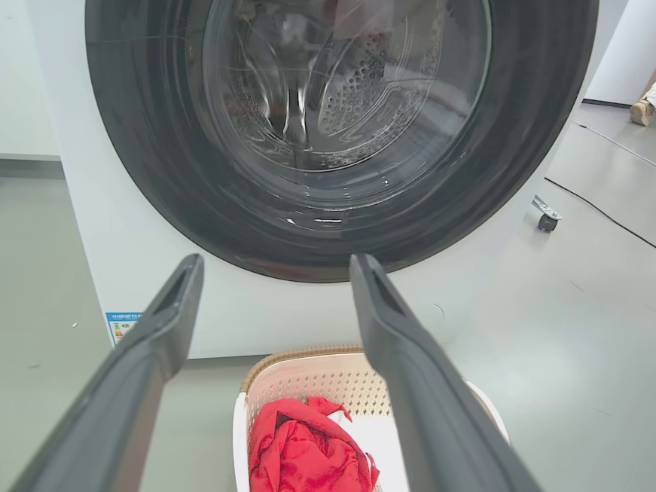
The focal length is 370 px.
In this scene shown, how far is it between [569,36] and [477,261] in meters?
0.307

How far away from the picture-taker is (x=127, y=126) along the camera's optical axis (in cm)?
33.8

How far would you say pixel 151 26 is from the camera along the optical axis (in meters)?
0.299

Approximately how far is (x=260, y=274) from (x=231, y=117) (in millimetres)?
194

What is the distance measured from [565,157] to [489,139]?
197.1cm

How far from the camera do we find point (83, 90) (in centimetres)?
32.8

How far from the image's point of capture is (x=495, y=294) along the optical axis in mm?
968

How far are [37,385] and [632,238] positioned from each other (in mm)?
1802

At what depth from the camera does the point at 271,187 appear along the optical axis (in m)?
0.442

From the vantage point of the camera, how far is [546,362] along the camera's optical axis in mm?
817

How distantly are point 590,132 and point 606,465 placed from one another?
2.620 meters

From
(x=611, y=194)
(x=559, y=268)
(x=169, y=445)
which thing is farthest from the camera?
(x=611, y=194)

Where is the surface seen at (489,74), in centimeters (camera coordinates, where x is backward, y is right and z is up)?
(-41.9, 17.3, 18.4)

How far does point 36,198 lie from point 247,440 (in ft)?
3.084

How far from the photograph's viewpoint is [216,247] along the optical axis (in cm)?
43.5

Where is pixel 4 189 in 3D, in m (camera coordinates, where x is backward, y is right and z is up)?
(-0.923, -0.923, 0.165)

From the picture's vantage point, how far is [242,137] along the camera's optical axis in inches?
16.52

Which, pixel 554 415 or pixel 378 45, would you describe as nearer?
pixel 378 45

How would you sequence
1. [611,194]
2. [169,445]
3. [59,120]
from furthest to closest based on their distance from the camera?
[611,194], [169,445], [59,120]

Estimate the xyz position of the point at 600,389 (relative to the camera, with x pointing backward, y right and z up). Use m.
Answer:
(-0.782, 0.542, -0.288)

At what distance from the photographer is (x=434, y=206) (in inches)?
19.05

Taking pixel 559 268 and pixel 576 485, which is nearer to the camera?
pixel 576 485

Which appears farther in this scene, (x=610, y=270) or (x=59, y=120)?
(x=610, y=270)
